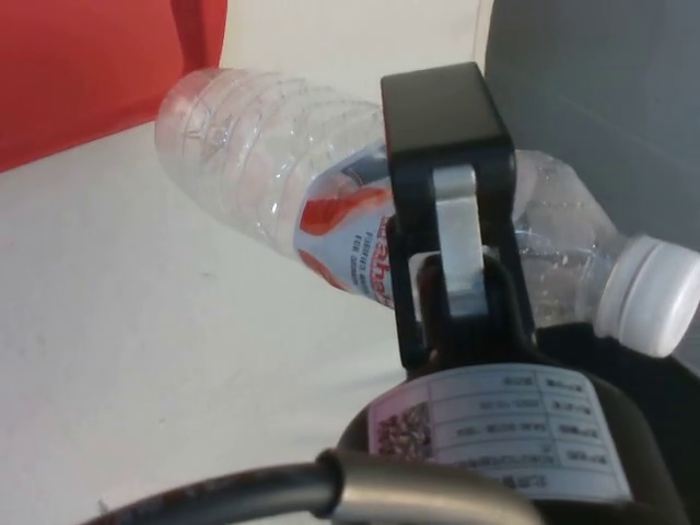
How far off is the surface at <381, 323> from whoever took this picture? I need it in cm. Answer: ~71.8 centimetres
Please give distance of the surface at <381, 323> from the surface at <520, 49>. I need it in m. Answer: ~0.928 metres
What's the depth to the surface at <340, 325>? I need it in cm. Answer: ~68.2 centimetres
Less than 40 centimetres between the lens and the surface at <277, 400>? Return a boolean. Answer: False
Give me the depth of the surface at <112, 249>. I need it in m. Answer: ~0.490 metres
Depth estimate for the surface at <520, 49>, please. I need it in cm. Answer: ~141.1 centimetres
